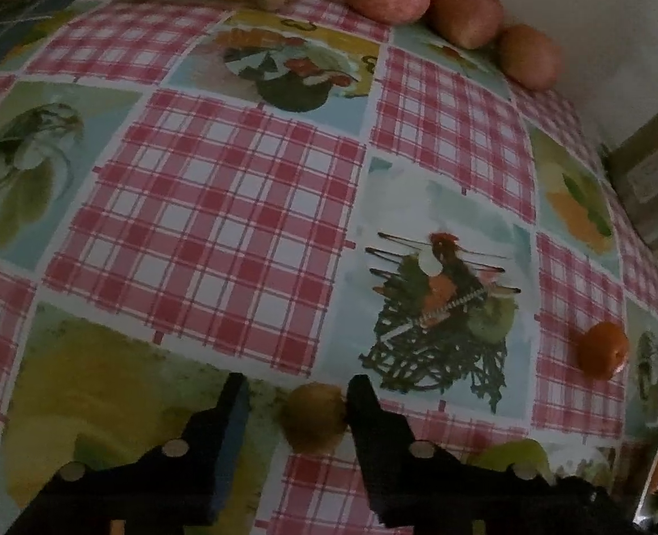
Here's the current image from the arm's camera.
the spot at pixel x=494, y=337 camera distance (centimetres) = 16
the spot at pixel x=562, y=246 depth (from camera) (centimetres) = 20
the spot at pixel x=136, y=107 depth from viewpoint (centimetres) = 15
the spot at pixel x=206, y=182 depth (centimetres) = 15
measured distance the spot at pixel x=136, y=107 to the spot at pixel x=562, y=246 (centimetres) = 28
